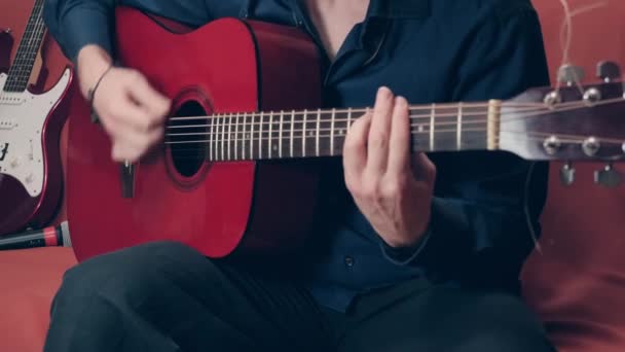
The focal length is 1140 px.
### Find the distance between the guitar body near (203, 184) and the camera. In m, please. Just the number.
1.4

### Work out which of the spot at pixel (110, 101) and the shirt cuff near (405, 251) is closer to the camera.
shirt cuff near (405, 251)

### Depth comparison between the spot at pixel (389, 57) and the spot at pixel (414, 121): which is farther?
spot at pixel (389, 57)

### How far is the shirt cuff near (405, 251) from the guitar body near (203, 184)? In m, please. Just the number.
0.3

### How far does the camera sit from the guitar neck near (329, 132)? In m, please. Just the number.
1.3

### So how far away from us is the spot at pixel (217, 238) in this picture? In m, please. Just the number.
1.4

